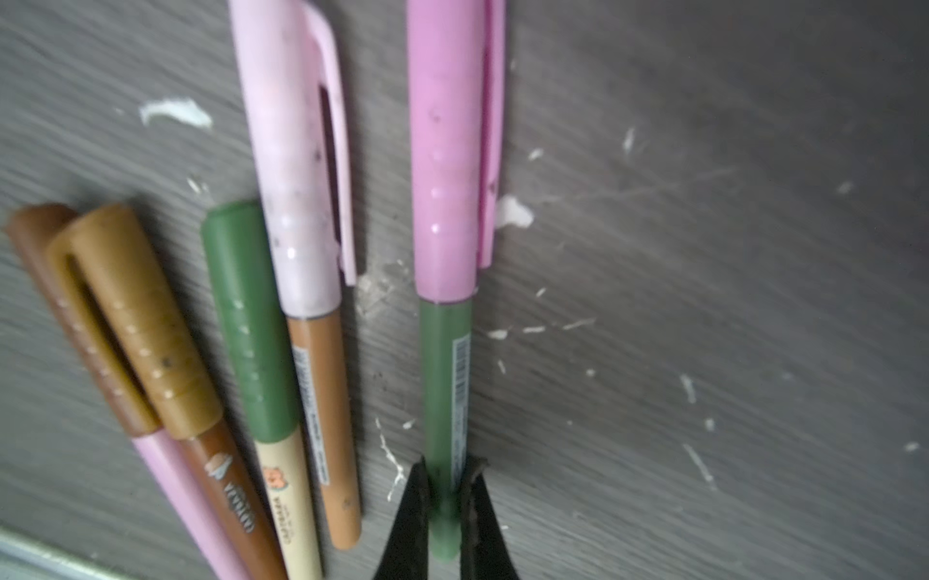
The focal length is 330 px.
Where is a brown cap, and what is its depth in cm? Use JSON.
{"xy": [104, 242], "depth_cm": 7.2}
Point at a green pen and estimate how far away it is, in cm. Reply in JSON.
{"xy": [233, 232], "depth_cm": 6.9}
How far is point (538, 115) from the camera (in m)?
0.066
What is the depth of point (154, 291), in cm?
8.0
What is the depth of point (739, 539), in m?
0.102
